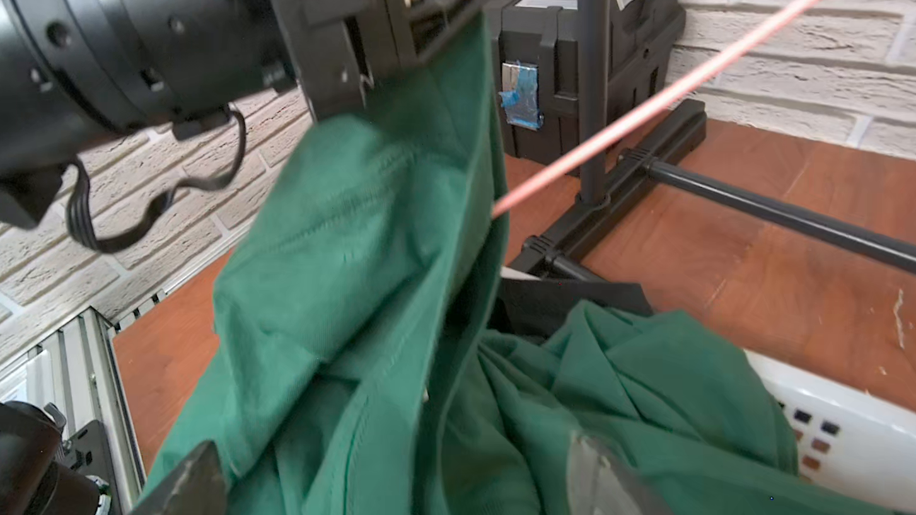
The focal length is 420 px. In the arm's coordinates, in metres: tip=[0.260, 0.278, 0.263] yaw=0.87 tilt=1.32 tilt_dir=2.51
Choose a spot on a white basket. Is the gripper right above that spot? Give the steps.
White basket: pixel (876, 452)
Going straight down, the gripper lands: below the picture
Error right in the picture: about 0.186 m
Error up in the picture: about 0.045 m
Picture right, in the arm's axes = (cos(yaw), sin(yaw)) = (cos(0.87), sin(0.87)) = (0.645, 0.764)
Picture up, in the arm's axes = (-sin(yaw), cos(yaw)) = (-0.764, 0.645)
Move = error right * picture right + error up * picture up = 0.186 * (0.645, 0.764) + 0.045 * (-0.764, 0.645) = (0.086, 0.171) m
Target = tip + move = (0.260, 0.278) + (0.086, 0.171) = (0.346, 0.449) m
Length of the move = sqrt(0.086^2 + 0.171^2) = 0.191 m
Lined up (within 0.02 m)? 0.191 >= 0.02, so no
